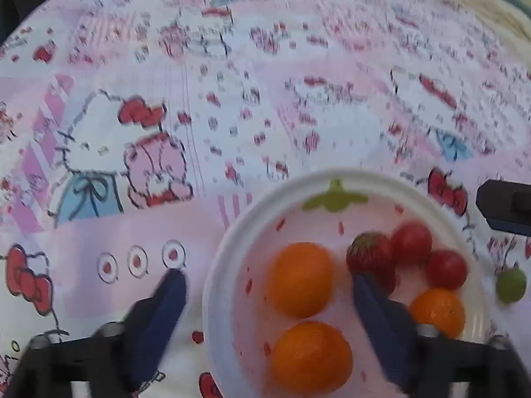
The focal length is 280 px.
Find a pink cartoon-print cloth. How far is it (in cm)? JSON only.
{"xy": [178, 95], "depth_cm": 21.6}
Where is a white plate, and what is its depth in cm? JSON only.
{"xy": [218, 318], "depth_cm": 13.4}
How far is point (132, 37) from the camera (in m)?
0.245
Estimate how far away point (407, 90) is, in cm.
26.4
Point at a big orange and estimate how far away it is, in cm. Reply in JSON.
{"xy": [301, 279], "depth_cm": 14.6}
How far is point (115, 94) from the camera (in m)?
0.206
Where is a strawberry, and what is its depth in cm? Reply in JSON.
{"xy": [370, 253], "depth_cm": 16.0}
